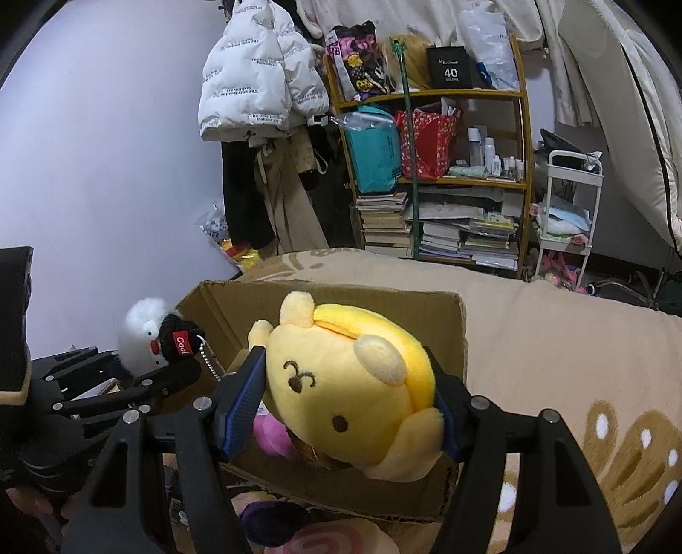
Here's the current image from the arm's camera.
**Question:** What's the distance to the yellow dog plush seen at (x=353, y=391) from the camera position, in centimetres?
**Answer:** about 8.4 centimetres

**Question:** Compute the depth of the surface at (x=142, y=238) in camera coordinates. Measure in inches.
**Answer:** about 34.1 inches

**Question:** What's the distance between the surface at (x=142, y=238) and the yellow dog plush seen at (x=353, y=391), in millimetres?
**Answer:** about 1166 millimetres

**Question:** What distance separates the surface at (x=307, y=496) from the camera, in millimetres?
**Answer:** about 162 millimetres

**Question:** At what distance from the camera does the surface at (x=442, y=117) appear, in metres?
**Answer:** about 0.709 metres

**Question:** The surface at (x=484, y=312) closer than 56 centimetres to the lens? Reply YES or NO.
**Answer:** YES

